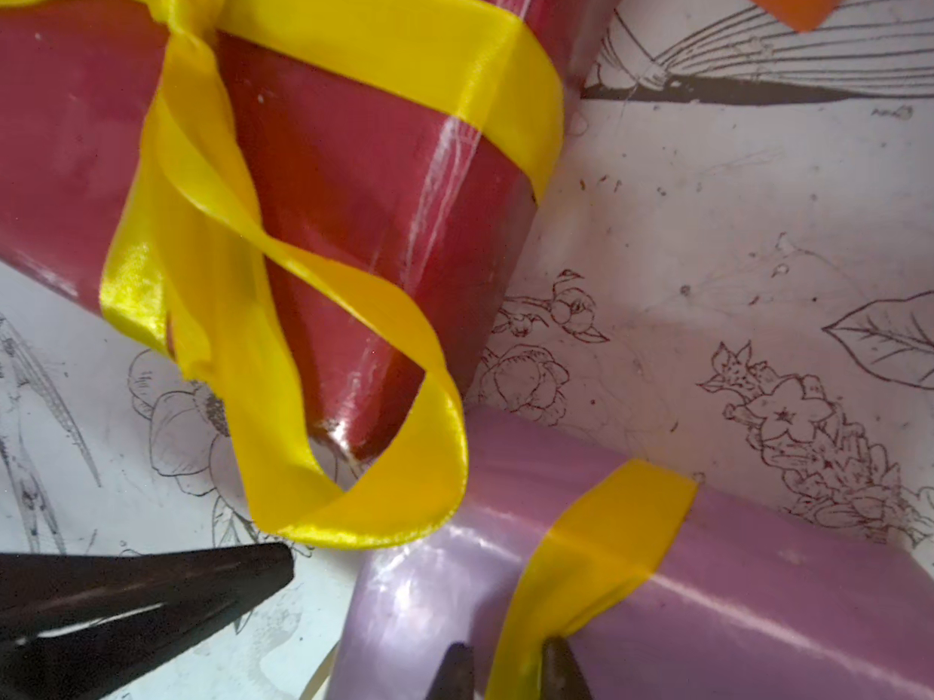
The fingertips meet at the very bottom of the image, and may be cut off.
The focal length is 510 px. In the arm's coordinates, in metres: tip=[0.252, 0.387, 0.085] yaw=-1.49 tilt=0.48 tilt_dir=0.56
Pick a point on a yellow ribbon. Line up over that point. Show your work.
Yellow ribbon: pixel (585, 560)
Spot straight below the gripper: (507, 672)
Offset right in the picture ≈ 0.015 m
Offset up in the picture ≈ 0.021 m
Picture right, in the arm's axes = (cos(yaw), sin(yaw)) = (cos(-1.49), sin(-1.49)) = (0.081, -0.997)
Picture up, in the arm's axes = (-sin(yaw), cos(yaw)) = (0.997, 0.081)
Move = offset right × picture right + offset up × picture up = 0.015 × (0.081, -0.997) + 0.021 × (0.997, 0.081) = (0.022, -0.013) m
Target = tip + move = (0.252, 0.387) + (0.022, -0.013) = (0.274, 0.374) m
Distance to move = √(0.022² + (-0.013)²) = 0.026 m
Lined up already (within 0.02 m)? 0.026 ≥ 0.02, so no
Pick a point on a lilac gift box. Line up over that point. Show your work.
Lilac gift box: pixel (772, 646)
Spot straight below the gripper: (507, 672)
Offset right in the picture ≈ 0.046 m
Offset up in the picture ≈ 0.010 m
Picture right, in the arm's axes = (cos(yaw), sin(yaw)) = (cos(-1.49), sin(-1.49)) = (0.081, -0.997)
Picture up, in the arm's axes = (-sin(yaw), cos(yaw)) = (0.997, 0.081)
Move = offset right × picture right + offset up × picture up = 0.046 × (0.081, -0.997) + 0.010 × (0.997, 0.081) = (0.014, -0.045) m
Target = tip + move = (0.252, 0.387) + (0.014, -0.045) = (0.266, 0.342) m
Distance to move = √(0.014² + (-0.045)²) = 0.047 m
Lined up already (within 0.02 m)? 0.047 ≥ 0.02, so no
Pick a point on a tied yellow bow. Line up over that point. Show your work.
Tied yellow bow: pixel (233, 268)
Spot straight below the gripper: (507, 672)
Offset right in the picture ≈ -0.049 m
Offset up in the picture ≈ 0.070 m
Picture right, in the arm's axes = (cos(yaw), sin(yaw)) = (cos(-1.49), sin(-1.49)) = (0.081, -0.997)
Picture up, in the arm's axes = (-sin(yaw), cos(yaw)) = (0.997, 0.081)
Move = offset right × picture right + offset up × picture up = -0.049 × (0.081, -0.997) + 0.070 × (0.997, 0.081) = (0.066, 0.055) m
Target = tip + move = (0.252, 0.387) + (0.066, 0.055) = (0.318, 0.442) m
Distance to move = √(0.066² + 0.055²) = 0.086 m
Lined up already (within 0.02 m)? 0.086 ≥ 0.02, so no
